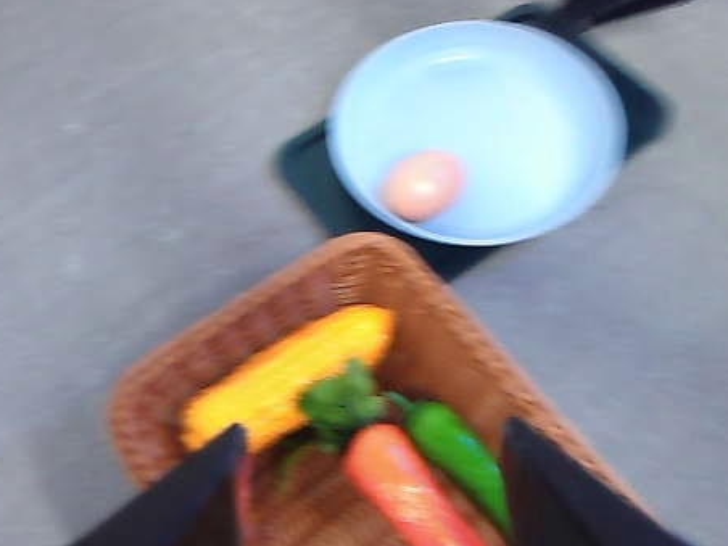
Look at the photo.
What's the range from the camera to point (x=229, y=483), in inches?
4.2 in

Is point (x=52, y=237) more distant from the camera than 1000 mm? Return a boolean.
false

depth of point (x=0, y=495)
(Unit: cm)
45.3 cm

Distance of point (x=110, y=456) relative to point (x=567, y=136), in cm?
38.7 cm

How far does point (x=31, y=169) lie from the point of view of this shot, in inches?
22.6 in

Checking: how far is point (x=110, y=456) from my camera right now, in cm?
45.9 cm

